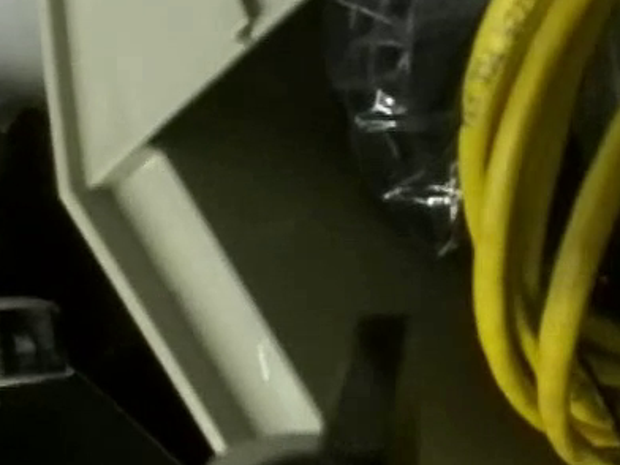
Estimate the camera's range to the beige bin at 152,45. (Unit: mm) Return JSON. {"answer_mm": 229}
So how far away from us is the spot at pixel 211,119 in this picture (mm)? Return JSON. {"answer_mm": 246}
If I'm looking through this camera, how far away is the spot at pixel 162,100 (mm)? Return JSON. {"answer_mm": 225}
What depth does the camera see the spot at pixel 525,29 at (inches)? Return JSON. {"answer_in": 7.4}
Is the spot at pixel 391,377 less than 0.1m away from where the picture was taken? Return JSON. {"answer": false}
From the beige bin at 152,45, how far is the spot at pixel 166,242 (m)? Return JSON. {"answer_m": 0.037}
